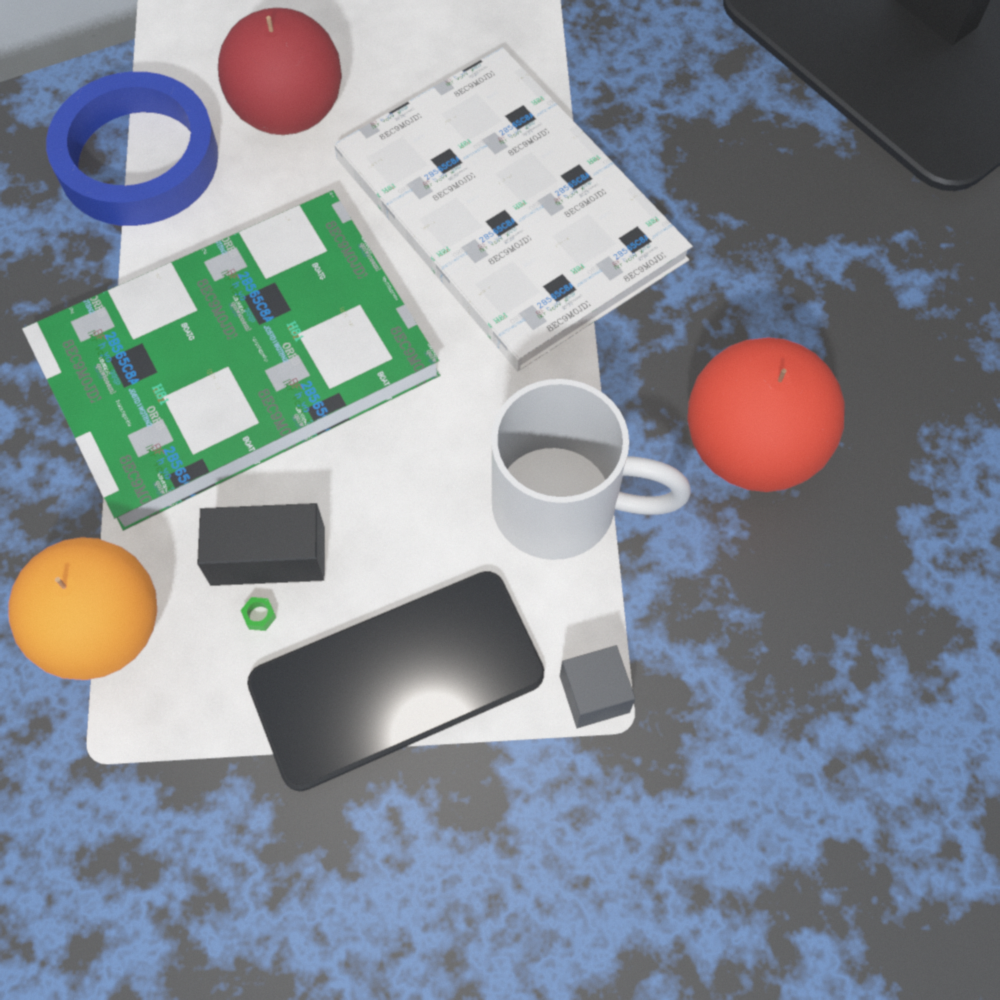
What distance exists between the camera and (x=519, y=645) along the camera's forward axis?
2.222 ft

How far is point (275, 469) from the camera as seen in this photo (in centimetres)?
72.7

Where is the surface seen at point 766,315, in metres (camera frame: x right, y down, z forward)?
(0.161, -0.111, 0.770)

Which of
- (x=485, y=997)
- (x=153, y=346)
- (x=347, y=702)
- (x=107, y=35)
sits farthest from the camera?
(x=107, y=35)

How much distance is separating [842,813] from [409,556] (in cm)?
26.5

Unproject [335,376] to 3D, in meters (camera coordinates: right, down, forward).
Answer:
(-0.094, -0.071, 0.730)

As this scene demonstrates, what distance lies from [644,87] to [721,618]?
1.203ft

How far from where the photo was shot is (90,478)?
72.4 centimetres

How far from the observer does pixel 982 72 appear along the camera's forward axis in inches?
32.78

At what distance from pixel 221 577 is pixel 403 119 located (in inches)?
12.60

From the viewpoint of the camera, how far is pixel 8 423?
0.738 m

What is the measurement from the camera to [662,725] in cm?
66.9

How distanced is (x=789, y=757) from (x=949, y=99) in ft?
1.464

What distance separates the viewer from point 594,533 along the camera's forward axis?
2.258 ft

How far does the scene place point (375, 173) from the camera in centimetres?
79.1

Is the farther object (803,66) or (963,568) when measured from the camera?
(803,66)
